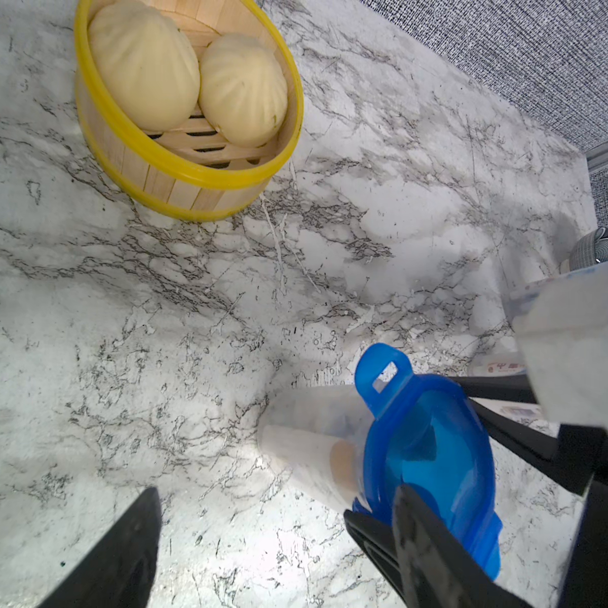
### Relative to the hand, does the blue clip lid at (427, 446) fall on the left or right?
Right.

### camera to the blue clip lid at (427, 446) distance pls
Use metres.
0.158 meters.

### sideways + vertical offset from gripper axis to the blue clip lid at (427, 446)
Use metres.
Right: 0.072 meters, then down: 0.036 meters.

